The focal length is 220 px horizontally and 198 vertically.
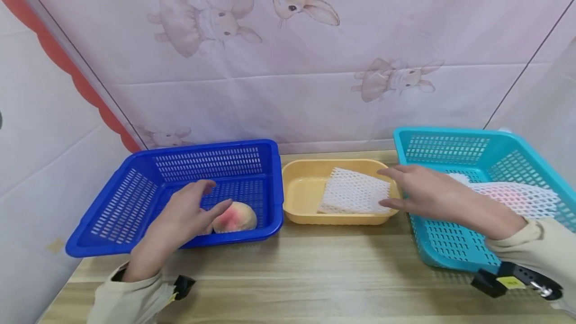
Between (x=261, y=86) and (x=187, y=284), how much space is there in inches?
16.74

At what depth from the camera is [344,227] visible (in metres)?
0.441

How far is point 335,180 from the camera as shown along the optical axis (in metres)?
0.461

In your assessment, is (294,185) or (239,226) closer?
(239,226)

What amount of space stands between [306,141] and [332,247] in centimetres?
31.0

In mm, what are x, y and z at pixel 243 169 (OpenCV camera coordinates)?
(-126, 21, 562)

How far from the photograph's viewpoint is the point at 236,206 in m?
0.398

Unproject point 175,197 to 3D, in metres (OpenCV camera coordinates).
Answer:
(-0.162, 0.055, 0.301)

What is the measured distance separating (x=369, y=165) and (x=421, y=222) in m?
0.221

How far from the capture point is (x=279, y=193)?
1.295ft

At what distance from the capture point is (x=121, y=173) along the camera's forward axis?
1.508ft

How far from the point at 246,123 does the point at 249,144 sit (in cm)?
7.8

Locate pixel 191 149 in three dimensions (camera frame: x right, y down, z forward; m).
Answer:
(-0.241, -0.035, 0.518)

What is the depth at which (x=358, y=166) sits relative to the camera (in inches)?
21.00

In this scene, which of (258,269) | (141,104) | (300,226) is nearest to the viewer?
(258,269)

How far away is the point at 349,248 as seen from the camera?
0.416 meters

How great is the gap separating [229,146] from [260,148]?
73 millimetres

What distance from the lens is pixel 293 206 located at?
1.582 ft

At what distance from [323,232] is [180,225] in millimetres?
273

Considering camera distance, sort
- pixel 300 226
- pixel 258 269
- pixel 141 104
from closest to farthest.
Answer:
pixel 258 269, pixel 300 226, pixel 141 104

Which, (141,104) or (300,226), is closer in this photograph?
(300,226)

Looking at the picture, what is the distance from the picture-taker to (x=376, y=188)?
0.446 meters
